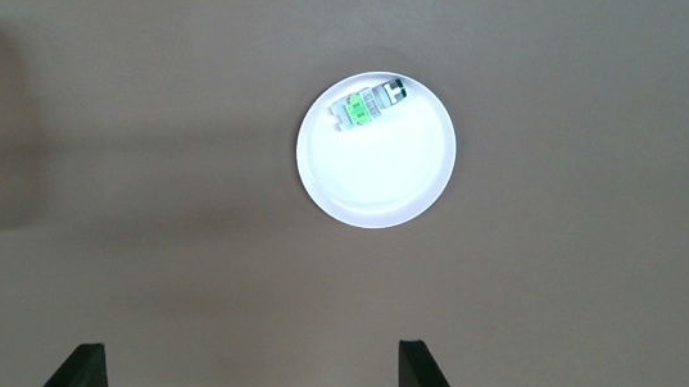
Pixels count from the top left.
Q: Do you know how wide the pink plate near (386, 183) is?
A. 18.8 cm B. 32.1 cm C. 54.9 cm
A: A. 18.8 cm
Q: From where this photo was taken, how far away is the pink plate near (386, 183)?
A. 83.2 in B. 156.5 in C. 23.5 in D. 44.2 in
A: C. 23.5 in
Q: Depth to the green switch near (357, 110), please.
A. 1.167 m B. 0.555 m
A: B. 0.555 m
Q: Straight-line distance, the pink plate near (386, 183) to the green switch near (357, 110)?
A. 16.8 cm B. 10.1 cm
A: B. 10.1 cm
